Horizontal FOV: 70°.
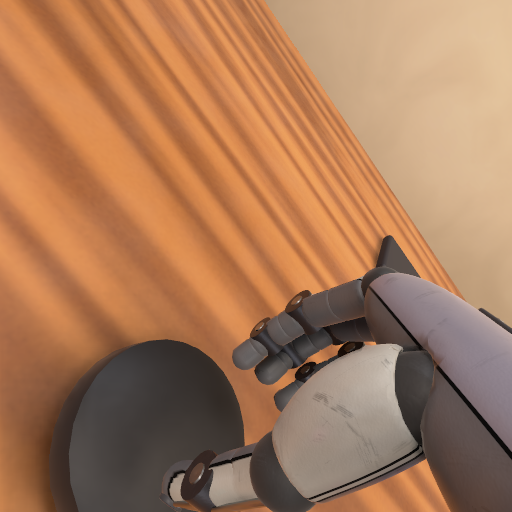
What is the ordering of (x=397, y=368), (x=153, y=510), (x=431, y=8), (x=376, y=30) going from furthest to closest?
1. (x=376, y=30)
2. (x=431, y=8)
3. (x=153, y=510)
4. (x=397, y=368)

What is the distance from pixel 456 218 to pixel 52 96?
5.275 feet

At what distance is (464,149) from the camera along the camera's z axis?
138.0cm

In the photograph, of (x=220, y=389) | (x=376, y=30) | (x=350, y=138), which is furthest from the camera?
(x=376, y=30)

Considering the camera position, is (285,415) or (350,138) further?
(350,138)

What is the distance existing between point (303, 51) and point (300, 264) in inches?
53.91

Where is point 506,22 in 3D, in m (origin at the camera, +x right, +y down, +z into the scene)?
(0.801, -0.747, 1.164)

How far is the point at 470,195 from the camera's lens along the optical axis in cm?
144.9

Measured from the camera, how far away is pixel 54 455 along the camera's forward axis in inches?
5.33

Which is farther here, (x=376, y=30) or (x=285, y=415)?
(x=376, y=30)

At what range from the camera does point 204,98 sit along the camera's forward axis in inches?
13.56

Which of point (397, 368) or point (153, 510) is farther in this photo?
point (153, 510)

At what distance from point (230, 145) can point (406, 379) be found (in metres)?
0.304

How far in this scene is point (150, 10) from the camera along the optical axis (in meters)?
0.342

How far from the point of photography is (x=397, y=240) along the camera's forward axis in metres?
0.575

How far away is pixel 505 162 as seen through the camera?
1349 millimetres

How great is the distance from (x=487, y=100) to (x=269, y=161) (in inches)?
50.48

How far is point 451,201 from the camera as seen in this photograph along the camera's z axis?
1.488 metres

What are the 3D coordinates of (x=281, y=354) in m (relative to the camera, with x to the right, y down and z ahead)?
(0.011, 0.044, 0.164)

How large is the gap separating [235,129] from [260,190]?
0.069 meters

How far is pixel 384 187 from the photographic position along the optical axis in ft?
2.124

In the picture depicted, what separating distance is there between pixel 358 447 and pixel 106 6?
0.359 meters

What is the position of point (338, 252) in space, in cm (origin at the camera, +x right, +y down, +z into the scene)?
(9.3, -0.4, 41.0)
